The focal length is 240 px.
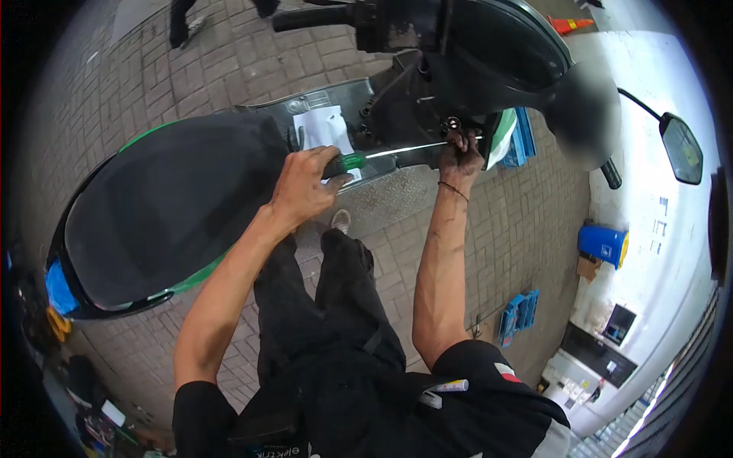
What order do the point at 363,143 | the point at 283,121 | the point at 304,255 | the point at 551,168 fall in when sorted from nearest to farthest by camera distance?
1. the point at 283,121
2. the point at 363,143
3. the point at 304,255
4. the point at 551,168

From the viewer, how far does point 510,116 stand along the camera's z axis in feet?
1.404

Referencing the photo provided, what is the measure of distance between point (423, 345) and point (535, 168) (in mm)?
2216

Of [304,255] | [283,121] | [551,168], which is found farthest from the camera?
[551,168]

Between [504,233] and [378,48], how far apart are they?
77.19 inches

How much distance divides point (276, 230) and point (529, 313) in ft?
9.648

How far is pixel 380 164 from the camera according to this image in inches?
36.04

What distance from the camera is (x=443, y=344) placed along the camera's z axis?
12.00 inches

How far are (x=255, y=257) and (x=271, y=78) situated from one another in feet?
3.751

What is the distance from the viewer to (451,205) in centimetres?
38.4

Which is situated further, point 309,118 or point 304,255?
point 304,255

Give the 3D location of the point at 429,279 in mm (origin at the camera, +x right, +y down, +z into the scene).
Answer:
(97, 84, 359)

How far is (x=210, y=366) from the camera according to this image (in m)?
0.217

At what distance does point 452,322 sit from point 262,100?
4.072 ft

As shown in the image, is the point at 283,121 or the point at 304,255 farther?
the point at 304,255

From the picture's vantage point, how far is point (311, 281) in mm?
1384

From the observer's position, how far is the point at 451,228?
37.3 centimetres

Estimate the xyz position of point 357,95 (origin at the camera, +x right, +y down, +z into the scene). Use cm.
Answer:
(-4.4, -52.0, 82.9)

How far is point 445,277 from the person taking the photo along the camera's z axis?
1.150ft

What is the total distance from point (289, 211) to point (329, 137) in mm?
562

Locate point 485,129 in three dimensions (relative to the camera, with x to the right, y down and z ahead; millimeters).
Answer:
(246, -203, 418)

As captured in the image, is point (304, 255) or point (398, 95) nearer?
point (398, 95)

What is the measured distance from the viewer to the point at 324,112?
764 millimetres
